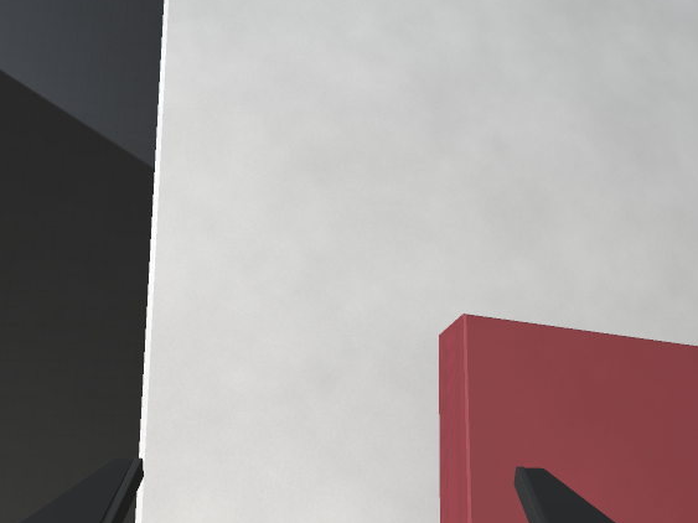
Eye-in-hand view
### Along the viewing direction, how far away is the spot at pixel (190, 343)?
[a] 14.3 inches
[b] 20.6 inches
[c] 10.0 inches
c

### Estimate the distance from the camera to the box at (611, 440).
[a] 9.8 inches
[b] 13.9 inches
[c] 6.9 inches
a

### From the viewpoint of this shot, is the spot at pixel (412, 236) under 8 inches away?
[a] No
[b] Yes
a

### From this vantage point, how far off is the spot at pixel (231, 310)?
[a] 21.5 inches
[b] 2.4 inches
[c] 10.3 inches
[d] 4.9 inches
c

